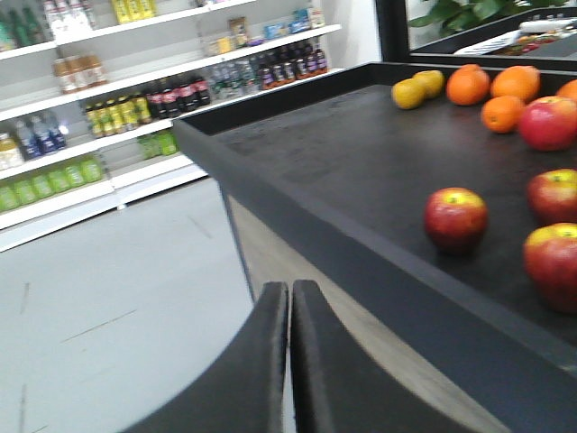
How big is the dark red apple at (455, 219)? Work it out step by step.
True span ≈ 8.4 cm
Endpoints: (455, 188), (455, 254)
Span in the image = 254 - 188 = 66 px
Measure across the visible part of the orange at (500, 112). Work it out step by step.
True span ≈ 7.5 cm
Endpoints: (493, 131), (508, 95)
Span in the image = √((508 - 493)² + (131 - 95)²) = 39 px
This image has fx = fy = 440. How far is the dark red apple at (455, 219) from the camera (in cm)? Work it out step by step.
Depth = focal length × true span / span in the image = 440 × 8.4 / 66 = 56.0 cm
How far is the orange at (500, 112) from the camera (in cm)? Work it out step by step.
Depth = focal length × true span / span in the image = 440 × 7.5 / 39 = 84.6 cm
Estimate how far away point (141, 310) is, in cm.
178.6
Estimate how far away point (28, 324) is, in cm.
187.1
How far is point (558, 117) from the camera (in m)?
0.751
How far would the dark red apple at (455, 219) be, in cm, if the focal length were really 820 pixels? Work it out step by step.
Depth = focal length × true span / span in the image = 820 × 8.4 / 66 = 104.4 cm
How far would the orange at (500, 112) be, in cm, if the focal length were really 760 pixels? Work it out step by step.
Depth = focal length × true span / span in the image = 760 × 7.5 / 39 = 146.2 cm
